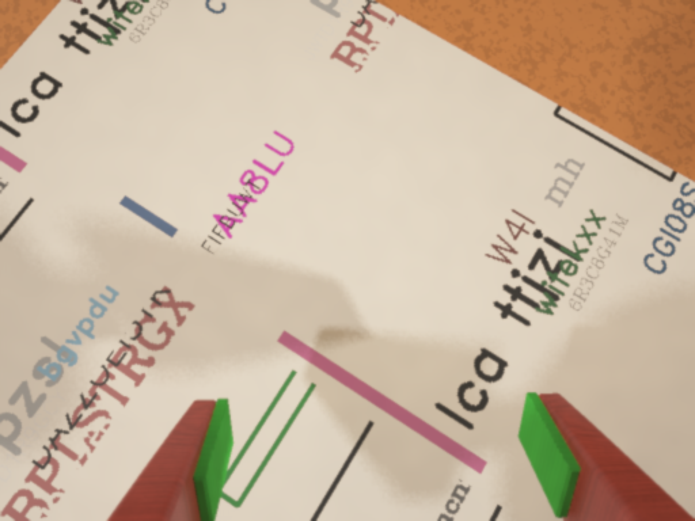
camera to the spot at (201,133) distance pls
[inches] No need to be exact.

6 in

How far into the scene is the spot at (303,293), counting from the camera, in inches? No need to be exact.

6 in

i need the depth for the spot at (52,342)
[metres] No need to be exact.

0.15 m

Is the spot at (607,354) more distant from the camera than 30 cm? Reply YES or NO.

NO

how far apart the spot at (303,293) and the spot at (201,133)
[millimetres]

65 mm

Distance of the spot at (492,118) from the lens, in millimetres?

165 mm

